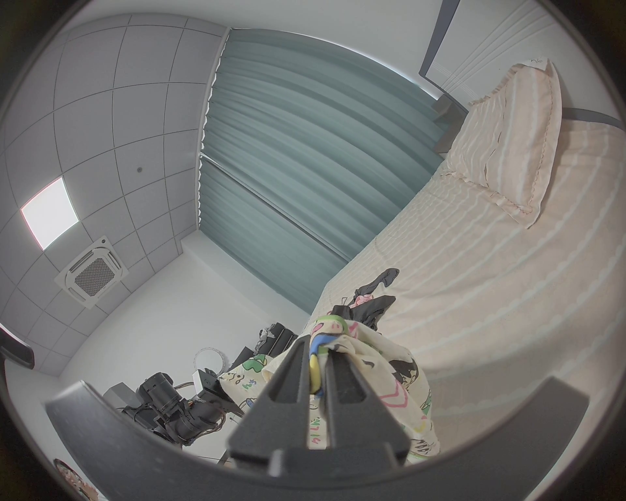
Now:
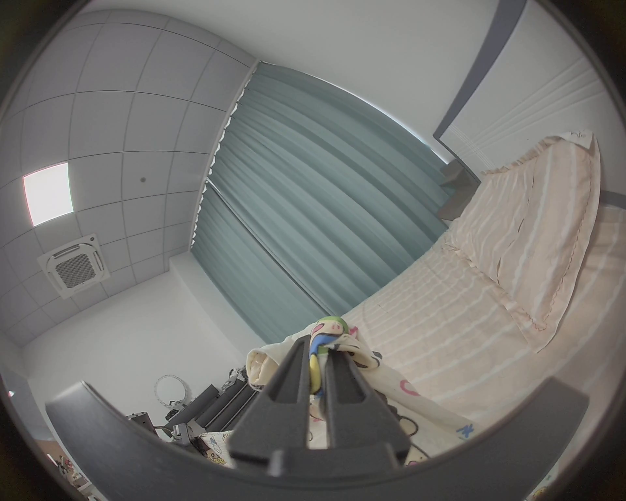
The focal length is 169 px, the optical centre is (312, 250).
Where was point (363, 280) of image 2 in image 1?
[370, 221]
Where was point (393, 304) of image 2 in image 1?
[402, 230]
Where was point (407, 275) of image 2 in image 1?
[412, 205]
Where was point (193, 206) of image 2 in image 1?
[193, 184]
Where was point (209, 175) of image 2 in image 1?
[203, 150]
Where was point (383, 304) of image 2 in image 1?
[393, 233]
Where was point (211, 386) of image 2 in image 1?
[245, 348]
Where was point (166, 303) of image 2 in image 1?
[188, 283]
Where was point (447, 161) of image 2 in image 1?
[437, 97]
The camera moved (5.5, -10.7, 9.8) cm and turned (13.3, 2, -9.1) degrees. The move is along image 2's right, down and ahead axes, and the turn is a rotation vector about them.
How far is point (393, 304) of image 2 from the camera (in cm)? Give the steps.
In image 1: (402, 230)
Lens distortion: too large to triangulate
Depth ≈ 80.8 cm
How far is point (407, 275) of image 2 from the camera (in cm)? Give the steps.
In image 1: (412, 205)
Lens distortion: too large to triangulate
Depth ≈ 94.0 cm
